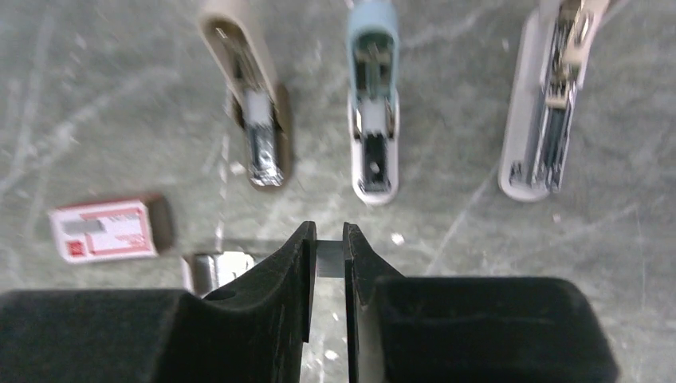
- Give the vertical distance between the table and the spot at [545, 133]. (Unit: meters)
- roughly 0.027 m
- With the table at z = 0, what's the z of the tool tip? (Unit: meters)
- roughly 0.073 m
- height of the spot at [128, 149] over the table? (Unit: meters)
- roughly 0.000 m
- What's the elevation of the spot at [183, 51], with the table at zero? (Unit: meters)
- roughly 0.000 m
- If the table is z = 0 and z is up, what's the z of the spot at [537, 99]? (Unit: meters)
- roughly 0.022 m
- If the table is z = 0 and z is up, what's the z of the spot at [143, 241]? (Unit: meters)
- roughly 0.017 m
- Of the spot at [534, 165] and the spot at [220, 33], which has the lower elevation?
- the spot at [534, 165]
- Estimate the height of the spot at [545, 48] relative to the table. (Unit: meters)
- roughly 0.027 m
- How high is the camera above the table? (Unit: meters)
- roughly 0.216 m
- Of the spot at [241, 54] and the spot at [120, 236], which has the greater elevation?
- the spot at [241, 54]
